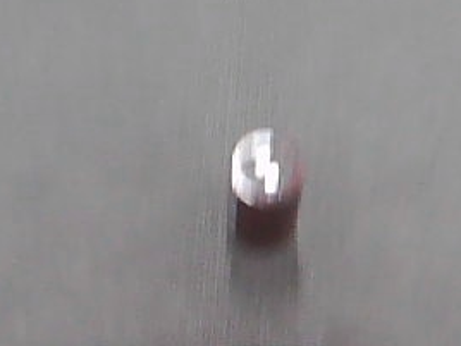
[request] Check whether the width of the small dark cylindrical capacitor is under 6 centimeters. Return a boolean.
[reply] true
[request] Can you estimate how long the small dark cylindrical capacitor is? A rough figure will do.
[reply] approx. 5 centimeters
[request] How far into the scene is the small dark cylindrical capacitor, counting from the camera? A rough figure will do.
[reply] approx. 36 centimeters
